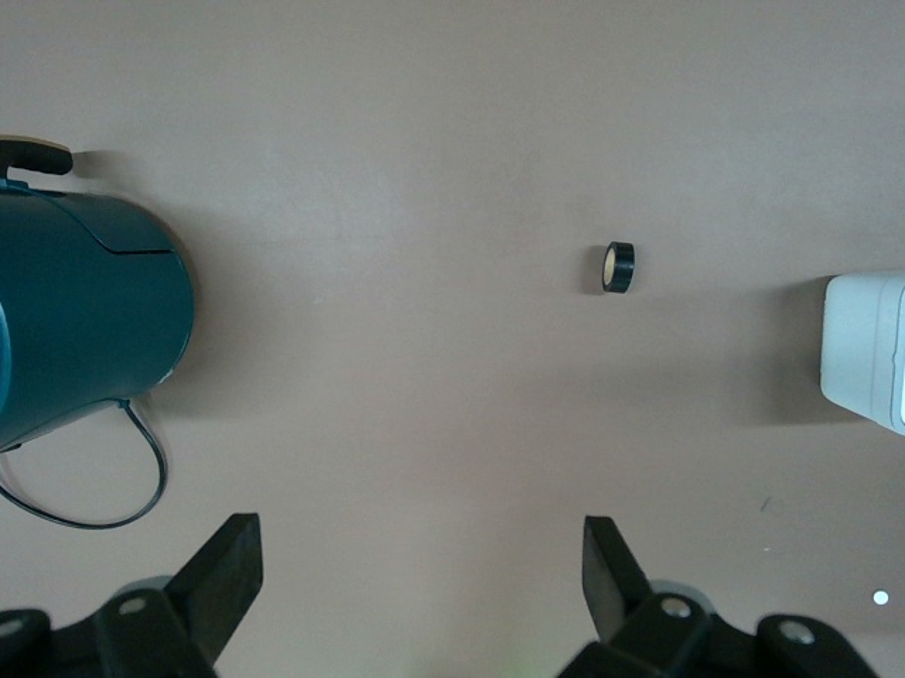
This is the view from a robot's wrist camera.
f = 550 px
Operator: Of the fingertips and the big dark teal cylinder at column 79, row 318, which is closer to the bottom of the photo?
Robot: the fingertips
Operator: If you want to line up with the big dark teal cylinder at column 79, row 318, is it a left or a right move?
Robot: left
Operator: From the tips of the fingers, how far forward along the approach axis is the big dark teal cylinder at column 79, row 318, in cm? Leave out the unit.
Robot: 27.8
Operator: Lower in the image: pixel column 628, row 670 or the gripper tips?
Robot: pixel column 628, row 670
